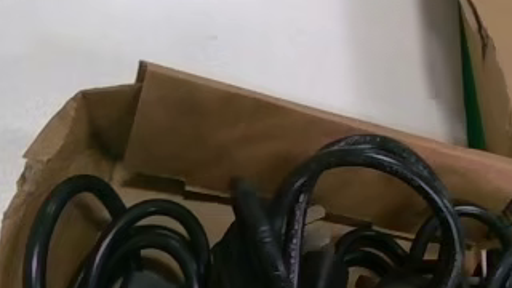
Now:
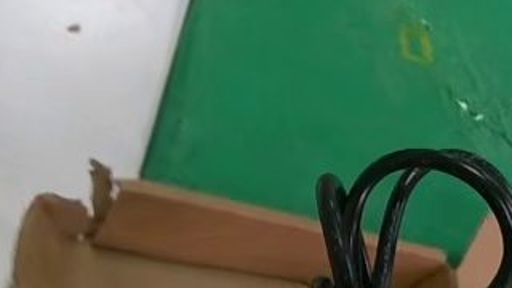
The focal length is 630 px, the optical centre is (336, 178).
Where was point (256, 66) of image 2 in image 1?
out of view
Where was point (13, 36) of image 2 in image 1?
out of view
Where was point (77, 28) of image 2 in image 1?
out of view
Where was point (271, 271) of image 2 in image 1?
out of view
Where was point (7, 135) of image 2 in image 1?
out of view
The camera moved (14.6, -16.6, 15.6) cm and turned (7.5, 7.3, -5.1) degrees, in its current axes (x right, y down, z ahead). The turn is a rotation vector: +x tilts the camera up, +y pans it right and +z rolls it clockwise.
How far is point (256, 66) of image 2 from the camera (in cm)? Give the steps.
Same point in image 1: out of view, so can't triangulate
Estimated depth ≈ 40.6 cm
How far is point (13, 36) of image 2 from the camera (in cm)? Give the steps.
Same point in image 1: out of view, so can't triangulate
Estimated depth ≈ 33.5 cm
